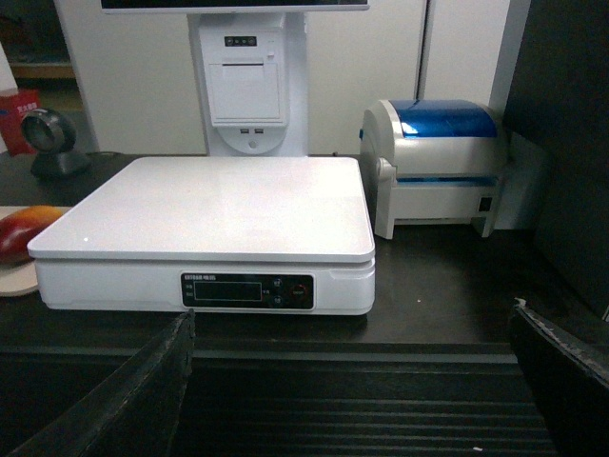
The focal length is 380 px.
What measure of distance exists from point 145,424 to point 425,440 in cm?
45.5

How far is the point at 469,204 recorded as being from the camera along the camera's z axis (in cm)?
53.4

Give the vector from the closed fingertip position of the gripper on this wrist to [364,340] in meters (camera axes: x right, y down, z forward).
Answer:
(0.045, 0.082, 0.289)

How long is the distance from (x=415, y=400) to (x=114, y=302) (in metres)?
0.338

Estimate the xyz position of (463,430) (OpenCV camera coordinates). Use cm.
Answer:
(17.4, 22.2, 43.8)

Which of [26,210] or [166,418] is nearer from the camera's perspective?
[166,418]

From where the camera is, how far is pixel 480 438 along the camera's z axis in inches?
17.46

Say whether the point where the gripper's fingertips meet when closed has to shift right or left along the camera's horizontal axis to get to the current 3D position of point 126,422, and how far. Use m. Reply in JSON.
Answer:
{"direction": "left", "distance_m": 0.042}

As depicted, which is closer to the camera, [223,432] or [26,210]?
[223,432]

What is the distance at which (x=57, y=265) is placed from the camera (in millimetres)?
383

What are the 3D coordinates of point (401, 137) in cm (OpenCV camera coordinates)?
(11.5, -12.9, 49.5)

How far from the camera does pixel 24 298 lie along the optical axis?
1.460ft

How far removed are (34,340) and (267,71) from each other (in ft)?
1.504

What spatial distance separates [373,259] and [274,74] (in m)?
0.353

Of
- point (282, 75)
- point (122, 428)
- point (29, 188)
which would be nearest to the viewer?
point (122, 428)

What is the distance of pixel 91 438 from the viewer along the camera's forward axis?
0.061 meters

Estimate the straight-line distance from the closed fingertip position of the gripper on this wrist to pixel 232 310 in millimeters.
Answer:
302

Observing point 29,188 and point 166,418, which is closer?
point 166,418

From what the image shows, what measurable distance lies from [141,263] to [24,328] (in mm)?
155

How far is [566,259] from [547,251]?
4.0cm

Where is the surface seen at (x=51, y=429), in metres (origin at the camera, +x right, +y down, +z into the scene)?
(-0.043, 0.032, 0.064)

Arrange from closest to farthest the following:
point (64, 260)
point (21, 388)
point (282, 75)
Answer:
1. point (64, 260)
2. point (21, 388)
3. point (282, 75)

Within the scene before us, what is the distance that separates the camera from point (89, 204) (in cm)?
46.4

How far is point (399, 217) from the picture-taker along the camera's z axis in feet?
1.786

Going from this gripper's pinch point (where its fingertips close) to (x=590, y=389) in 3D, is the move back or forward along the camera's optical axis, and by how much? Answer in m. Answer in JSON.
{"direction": "back", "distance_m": 0.028}

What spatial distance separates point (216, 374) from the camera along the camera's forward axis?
16.13 inches

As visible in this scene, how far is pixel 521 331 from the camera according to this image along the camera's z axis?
0.301ft
